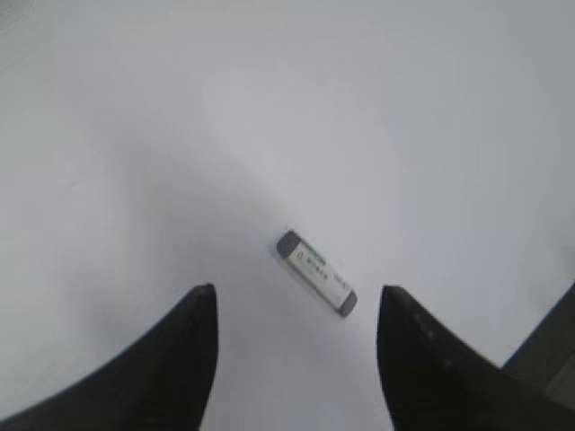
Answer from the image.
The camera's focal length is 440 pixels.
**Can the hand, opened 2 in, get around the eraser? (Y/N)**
Y

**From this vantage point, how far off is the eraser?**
11 in

